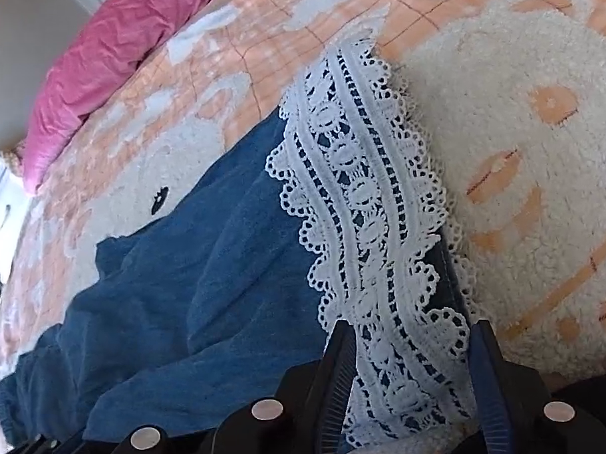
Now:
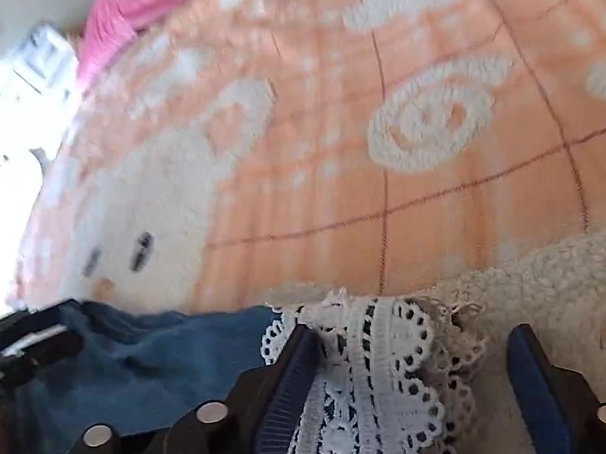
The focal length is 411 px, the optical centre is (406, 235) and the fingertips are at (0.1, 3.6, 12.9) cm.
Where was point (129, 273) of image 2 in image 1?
[151, 216]
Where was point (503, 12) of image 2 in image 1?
out of view
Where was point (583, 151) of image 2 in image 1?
[431, 14]
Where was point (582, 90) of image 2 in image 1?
out of view
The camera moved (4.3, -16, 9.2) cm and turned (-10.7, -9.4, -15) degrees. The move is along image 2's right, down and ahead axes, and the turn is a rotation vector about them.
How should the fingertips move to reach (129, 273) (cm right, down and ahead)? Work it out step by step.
Match in image 1: (151, 216)
Lens distortion: too large to triangulate
Depth by eye ~ 25.4 cm
Right of the camera ~ -20.7 cm
Down from the camera ~ 2.8 cm
Offset = (right, down, depth) - fingertips = (-20.7, 2.8, 25.4) - (0.1, 3.6, 12.9) = (-20.8, -0.8, 12.5) cm
Between the fingers? no
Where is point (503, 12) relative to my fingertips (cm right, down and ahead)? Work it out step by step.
Match in image 1: out of view, so can't triangulate
Depth by eye ~ 18.4 cm
Right of the camera ~ 4.9 cm
Down from the camera ~ -11.5 cm
Offset = (right, down, depth) - fingertips = (4.9, -11.5, 18.4) - (0.1, 3.6, 12.9) = (4.8, -15.1, 5.5) cm
Between the fingers? no
